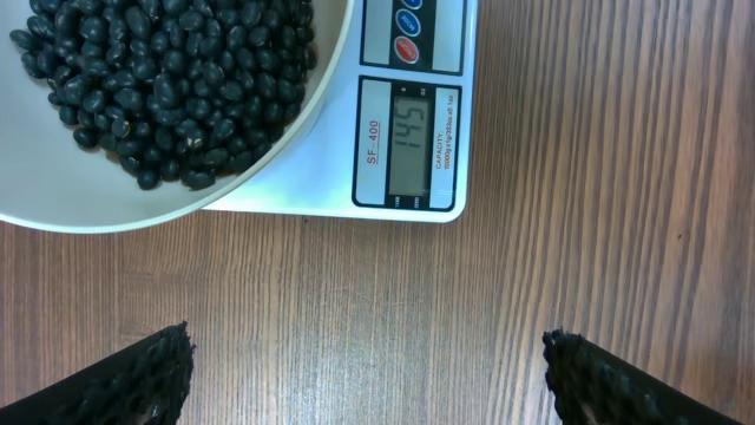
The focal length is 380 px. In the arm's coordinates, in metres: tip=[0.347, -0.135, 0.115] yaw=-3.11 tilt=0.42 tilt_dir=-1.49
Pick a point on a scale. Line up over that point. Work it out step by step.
Scale: pixel (375, 165)
Spot straight below the gripper: (380, 265)
Gap right in the picture ≈ -0.003 m
Gap up in the picture ≈ 0.055 m
Picture right, in the arm's axes = (cos(yaw), sin(yaw)) = (cos(-3.11), sin(-3.11)) = (-1.000, -0.032)
Picture up, in the arm's axes = (-sin(yaw), cos(yaw)) = (0.032, -1.000)
Move = gap right × picture right + gap up × picture up = -0.003 × (-1.000, -0.032) + 0.055 × (0.032, -1.000) = (0.005, -0.055) m
Target = tip + move = (0.347, -0.135) + (0.005, -0.055) = (0.352, -0.190) m
Length of the move = √(0.005² + (-0.055)²) = 0.055 m
Lined up already (within 0.02 m)? 0.055 ≥ 0.02, so no
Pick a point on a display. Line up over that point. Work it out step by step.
Display: pixel (407, 184)
Spot straight below the gripper: (380, 265)
Gap right in the picture ≈ 0.013 m
Gap up in the picture ≈ 0.046 m
Picture right, in the arm's axes = (cos(yaw), sin(yaw)) = (cos(-3.11), sin(-3.11)) = (-1.000, -0.032)
Picture up, in the arm's axes = (-sin(yaw), cos(yaw)) = (0.032, -1.000)
Move = gap right × picture right + gap up × picture up = 0.013 × (-1.000, -0.032) + 0.046 × (0.032, -1.000) = (-0.012, -0.046) m
Target = tip + move = (0.347, -0.135) + (-0.012, -0.046) = (0.335, -0.181) m
Length of the move = √((-0.012)² + (-0.046)²) = 0.048 m
Lined up already (within 0.02 m)? 0.048 ≥ 0.02, so no
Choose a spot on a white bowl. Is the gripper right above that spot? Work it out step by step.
White bowl: pixel (69, 193)
Spot straight below the gripper: (380, 265)
Gap right in the picture ≈ -0.120 m
Gap up in the picture ≈ 0.038 m
Picture right, in the arm's axes = (cos(yaw), sin(yaw)) = (cos(-3.11), sin(-3.11)) = (-1.000, -0.032)
Picture up, in the arm's axes = (-sin(yaw), cos(yaw)) = (0.032, -1.000)
Move = gap right × picture right + gap up × picture up = -0.120 × (-1.000, -0.032) + 0.038 × (0.032, -1.000) = (0.121, -0.034) m
Target = tip + move = (0.347, -0.135) + (0.121, -0.034) = (0.468, -0.169) m
Length of the move = √(0.121² + (-0.034)²) = 0.126 m
Lined up (within 0.02 m)? 0.126 ≥ 0.02, so no
